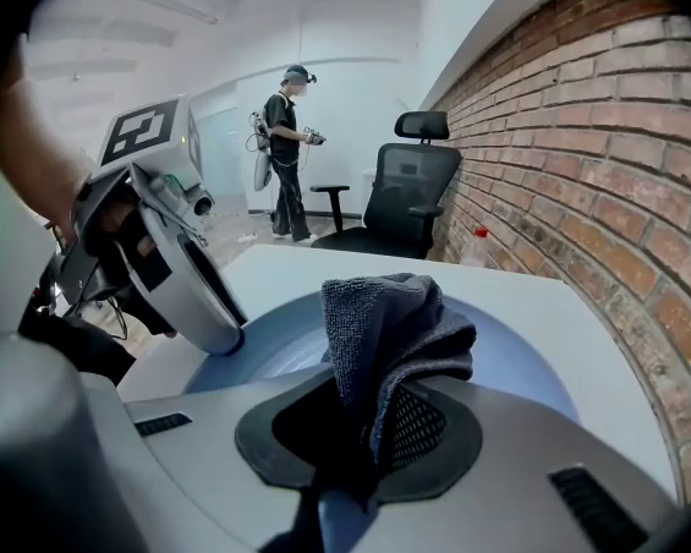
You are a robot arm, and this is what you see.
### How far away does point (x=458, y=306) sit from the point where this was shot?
~14.6 centimetres.

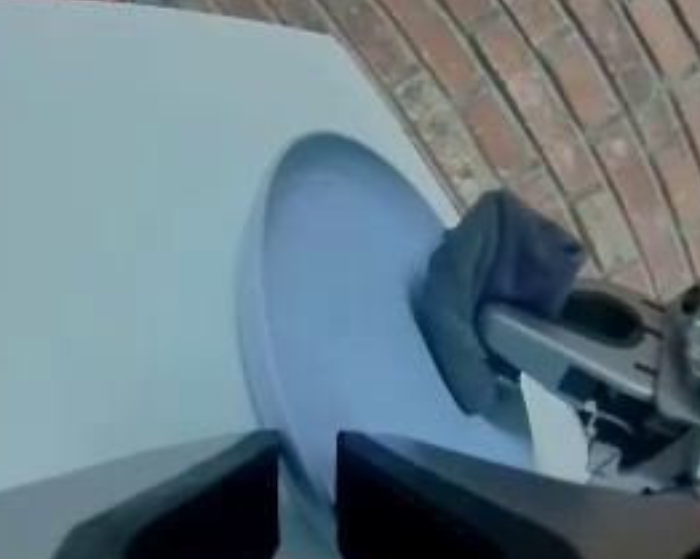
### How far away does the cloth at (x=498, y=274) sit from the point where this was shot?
~22.3 centimetres.

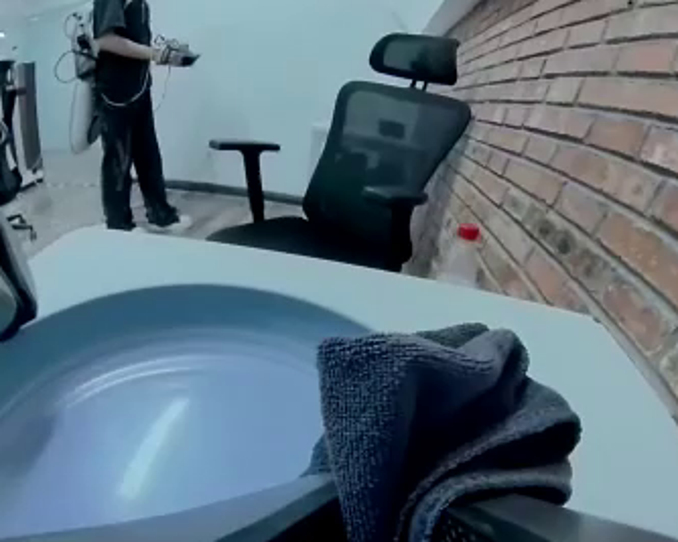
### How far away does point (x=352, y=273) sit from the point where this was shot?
~27.6 centimetres.

